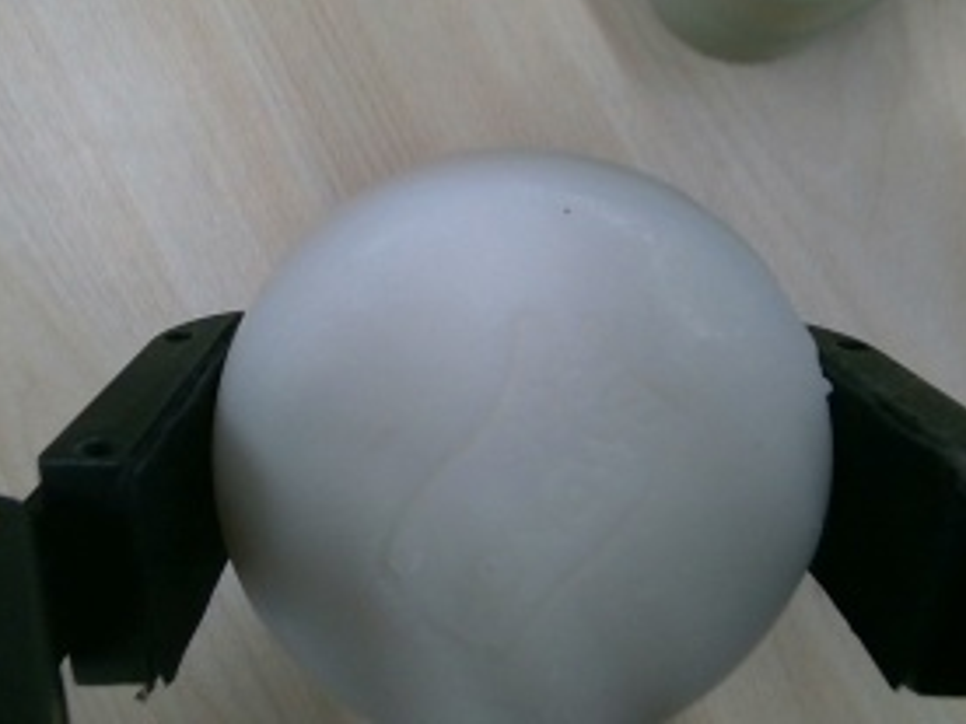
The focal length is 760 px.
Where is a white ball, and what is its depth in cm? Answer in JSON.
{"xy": [523, 414], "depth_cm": 6.9}
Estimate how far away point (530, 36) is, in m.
0.149
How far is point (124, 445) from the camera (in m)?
0.068
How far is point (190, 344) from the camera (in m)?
0.088
